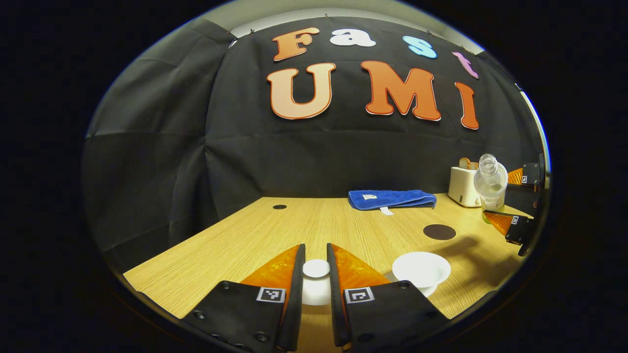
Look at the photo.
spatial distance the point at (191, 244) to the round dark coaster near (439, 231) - 64.3 cm.
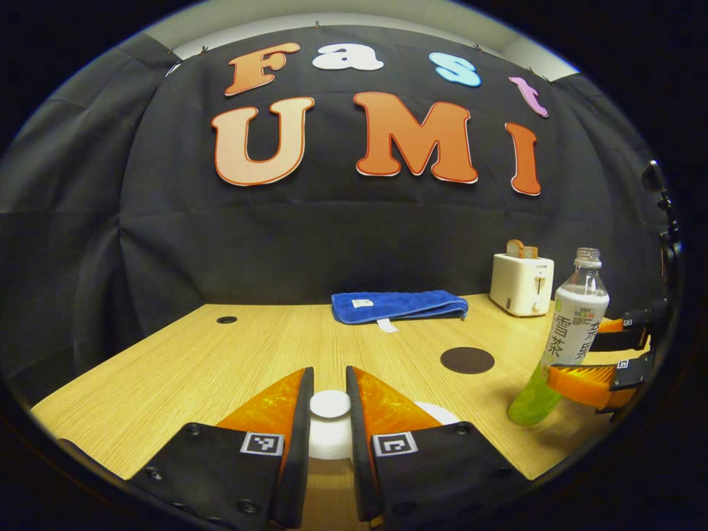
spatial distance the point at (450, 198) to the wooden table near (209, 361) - 70.4 cm.
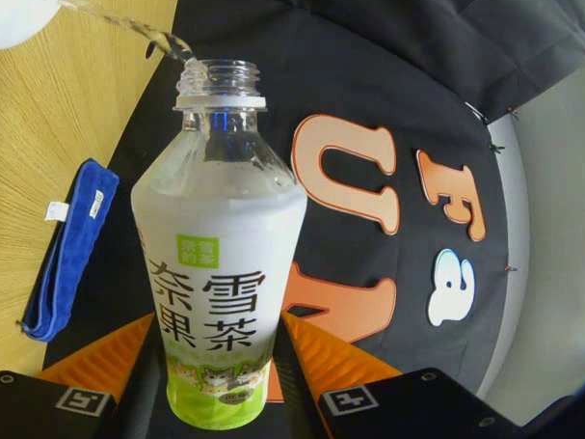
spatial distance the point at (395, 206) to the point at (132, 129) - 60.4 cm.
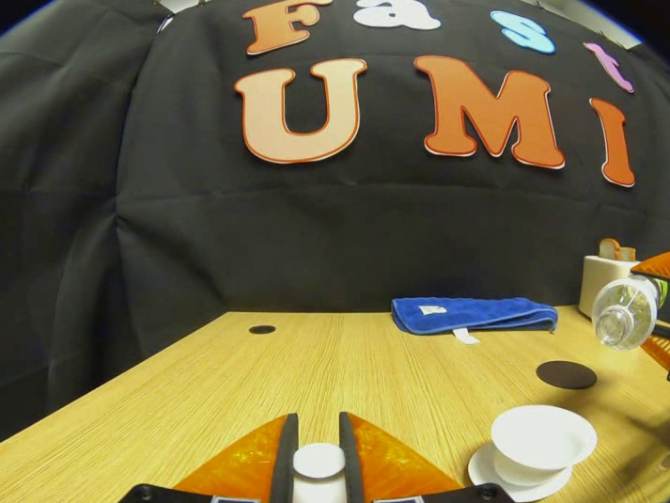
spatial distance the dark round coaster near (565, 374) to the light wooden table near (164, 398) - 54.9 cm.
